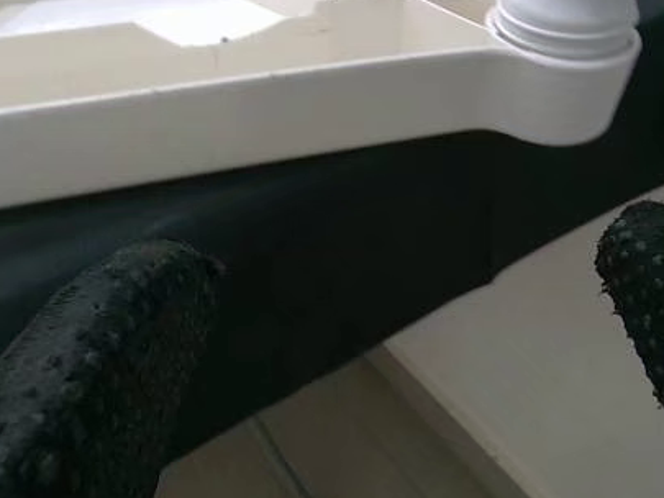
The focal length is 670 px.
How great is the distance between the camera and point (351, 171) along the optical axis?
215 millimetres

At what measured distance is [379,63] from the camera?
195 millimetres

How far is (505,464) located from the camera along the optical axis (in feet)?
2.62

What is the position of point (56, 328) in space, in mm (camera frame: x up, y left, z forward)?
(-8, 28, 71)

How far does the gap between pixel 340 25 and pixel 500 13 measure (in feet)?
0.19

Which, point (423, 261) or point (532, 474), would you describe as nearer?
point (423, 261)

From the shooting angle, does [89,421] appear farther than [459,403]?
No

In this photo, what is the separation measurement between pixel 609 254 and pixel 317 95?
4.76 inches

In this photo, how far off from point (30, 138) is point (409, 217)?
0.12 m

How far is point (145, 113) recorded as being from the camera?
0.19 m

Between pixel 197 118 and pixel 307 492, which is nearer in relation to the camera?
pixel 197 118

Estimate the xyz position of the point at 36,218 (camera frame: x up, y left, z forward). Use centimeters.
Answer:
(0.9, 8.5, 19.8)

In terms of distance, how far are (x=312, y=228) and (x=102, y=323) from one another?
0.15 m

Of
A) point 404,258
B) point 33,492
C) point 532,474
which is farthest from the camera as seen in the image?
point 532,474

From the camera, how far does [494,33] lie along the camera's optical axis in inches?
8.36

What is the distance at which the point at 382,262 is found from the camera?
0.788 feet

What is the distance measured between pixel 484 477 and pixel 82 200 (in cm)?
75.2

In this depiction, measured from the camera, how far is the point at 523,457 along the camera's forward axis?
0.77 meters

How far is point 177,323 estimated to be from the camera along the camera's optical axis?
3.49 inches

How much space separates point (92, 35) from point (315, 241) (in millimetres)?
97

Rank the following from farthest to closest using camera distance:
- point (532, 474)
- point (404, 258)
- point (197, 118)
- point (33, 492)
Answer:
point (532, 474)
point (404, 258)
point (197, 118)
point (33, 492)

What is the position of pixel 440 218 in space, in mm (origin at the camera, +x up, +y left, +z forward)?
(11, -39, 244)

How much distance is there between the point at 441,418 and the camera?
86.2cm
